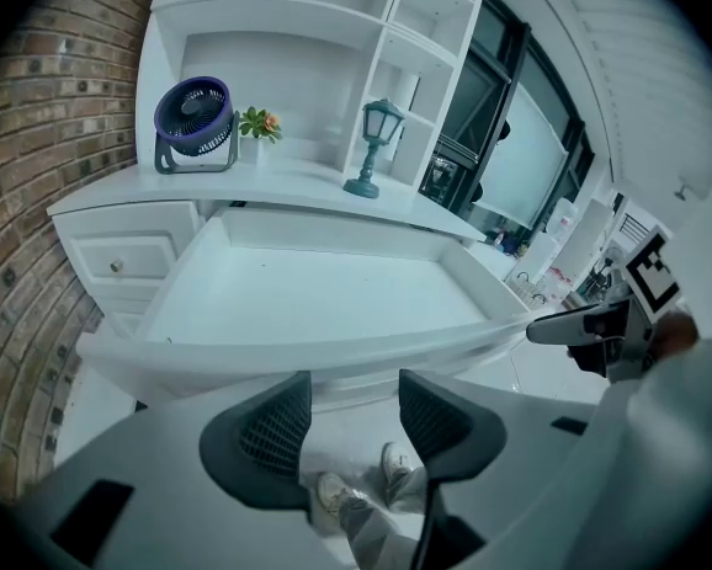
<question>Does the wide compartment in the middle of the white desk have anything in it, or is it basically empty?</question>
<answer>Basically empty</answer>
<question>What distance separates pixel (436,153) from the camera? Roughly is fine. Don't use digits.</question>
<answer>one hundred ten centimetres</answer>
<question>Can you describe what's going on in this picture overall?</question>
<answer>A wide-angle, gripper-mounted camera looks at a white desk with shelves, with its wide central drawer pulled out. A fan, a small potted plant and a lantern-style lamp stand on the desktop, with a brick wall on the left and dark-framed windows on the right. Someone's shoes are visible on the floor below, and another gripper-like device with a black-and-white marker is at the right.</answer>
<question>how far away is pixel (329,273) from the camera in this shot
Roughly is fine. Don't use digits.</question>
<answer>twenty-nine centimetres</answer>
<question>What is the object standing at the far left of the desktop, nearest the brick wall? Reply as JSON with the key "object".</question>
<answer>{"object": "fan"}</answer>
<question>How much distance separates the camera from the drawer at (314,293)? Roughly is fine. Don't use digits.</question>
<answer>twenty-three centimetres</answer>
